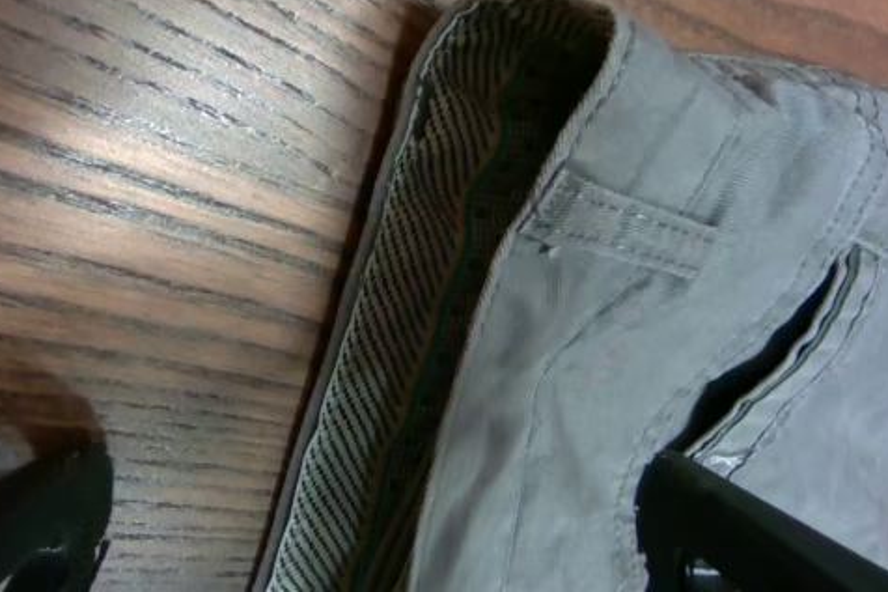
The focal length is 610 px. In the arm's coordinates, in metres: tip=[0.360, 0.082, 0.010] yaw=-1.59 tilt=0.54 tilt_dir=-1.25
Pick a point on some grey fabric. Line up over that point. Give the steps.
Grey fabric: pixel (745, 182)
Spot straight below the gripper: (317, 411)
Offset right in the image ≈ 0.074 m
Offset up in the image ≈ 0.041 m
Image right, in the arm's axes = (cos(yaw), sin(yaw)) = (cos(-1.59), sin(-1.59)) = (-0.019, -1.000)
Image up, in the arm's axes = (-sin(yaw), cos(yaw)) = (1.000, -0.019)
Move = offset right · image right + offset up · image up = 0.074 · (-0.019, -1.000) + 0.041 · (1.000, -0.019) = (0.040, -0.075) m
Goal = tip + move = (0.360, 0.082) + (0.040, -0.075) = (0.400, 0.007) m
Distance to move = √(0.040² + (-0.075)²) = 0.085 m
Lined up before the move (within 0.02 m)? 0.085 ≥ 0.02, so no
